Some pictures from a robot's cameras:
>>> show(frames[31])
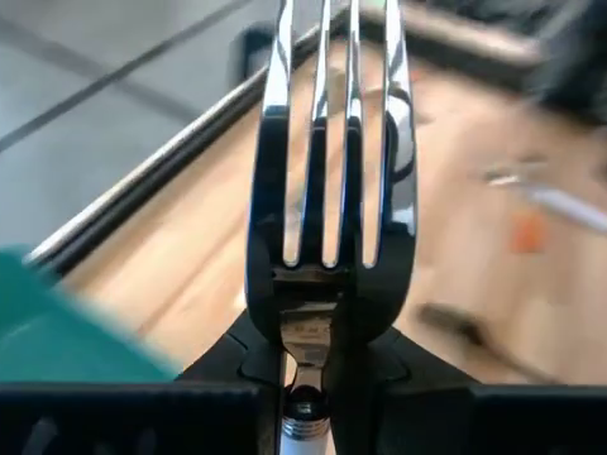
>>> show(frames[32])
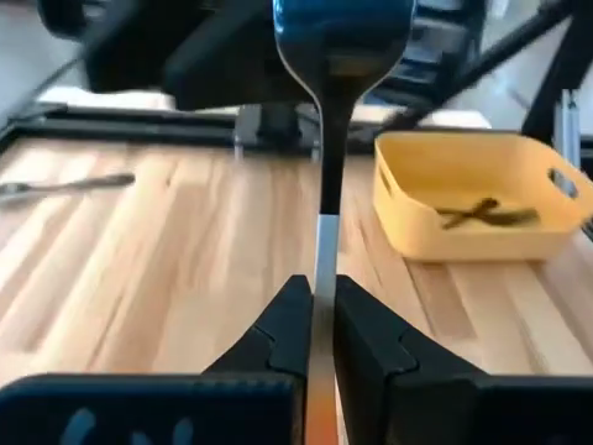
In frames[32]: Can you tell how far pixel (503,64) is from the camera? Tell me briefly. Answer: It's about 0.497 metres away.
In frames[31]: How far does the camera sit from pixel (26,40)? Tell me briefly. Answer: Maybe 2.123 metres.
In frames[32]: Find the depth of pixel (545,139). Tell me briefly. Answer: Roughly 0.548 metres from the viewpoint.
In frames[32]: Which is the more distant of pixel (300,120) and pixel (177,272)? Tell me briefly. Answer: Pixel (300,120), it's more distant.
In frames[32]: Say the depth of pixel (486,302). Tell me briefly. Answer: Roughly 0.375 metres.
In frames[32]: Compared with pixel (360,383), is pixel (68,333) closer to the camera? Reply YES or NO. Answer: NO
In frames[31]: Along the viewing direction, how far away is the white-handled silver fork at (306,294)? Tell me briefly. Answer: I'd estimate 0.070 metres.
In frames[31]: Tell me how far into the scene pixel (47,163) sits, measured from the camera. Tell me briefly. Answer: Depth: 1.574 metres.
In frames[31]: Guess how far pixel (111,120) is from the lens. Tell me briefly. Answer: Maybe 1.786 metres.
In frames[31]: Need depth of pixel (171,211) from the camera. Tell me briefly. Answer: 0.400 metres or so.
